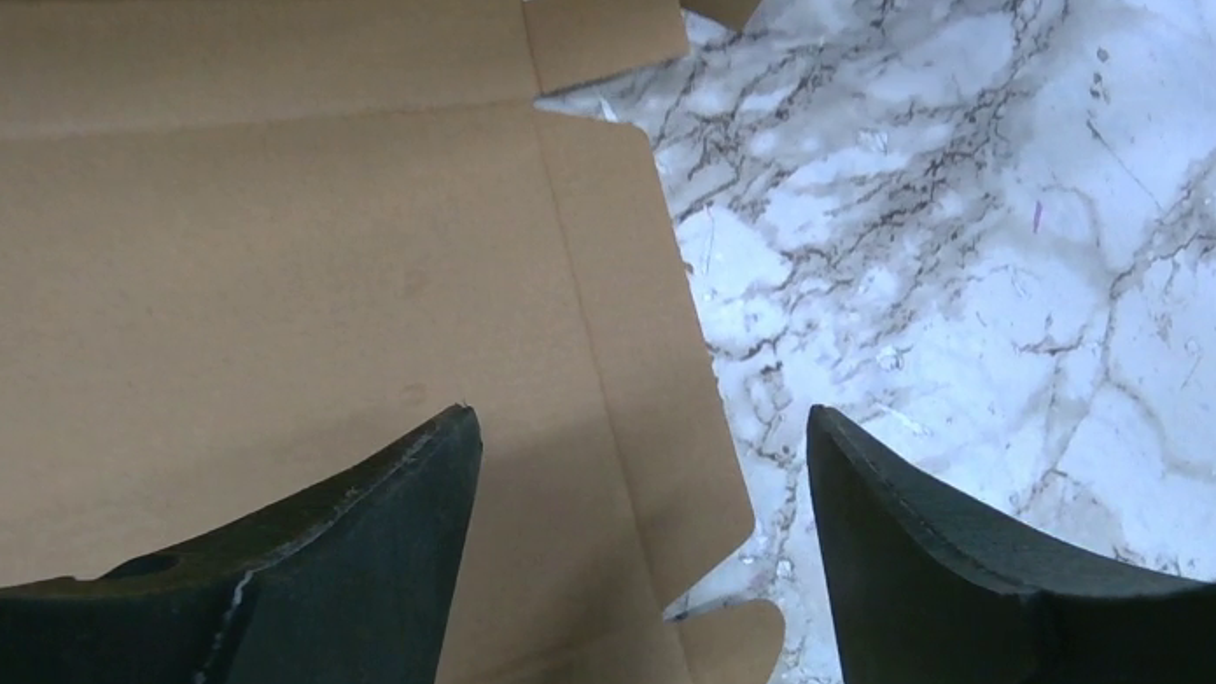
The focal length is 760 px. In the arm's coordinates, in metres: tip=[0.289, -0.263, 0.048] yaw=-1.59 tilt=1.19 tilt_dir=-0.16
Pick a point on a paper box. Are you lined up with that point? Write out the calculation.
Paper box: at (244, 247)
Where the gripper would land if lowered straight down: (595, 446)
Error right in the image ≈ -0.080 m
Error up in the image ≈ 0.039 m
Image right, in the arm's axes = (cos(yaw), sin(yaw)) = (cos(-1.59), sin(-1.59)) = (-0.019, -1.000)
Image up, in the arm's axes = (-sin(yaw), cos(yaw)) = (1.000, -0.019)
Move = error right * image right + error up * image up = -0.080 * (-0.019, -1.000) + 0.039 * (1.000, -0.019) = (0.041, 0.079) m
Goal = tip + move = (0.289, -0.263) + (0.041, 0.079) = (0.330, -0.184) m
Length of the move = sqrt(0.041^2 + 0.079^2) = 0.089 m
Lined up (within 0.02 m)? 0.089 >= 0.02, so no
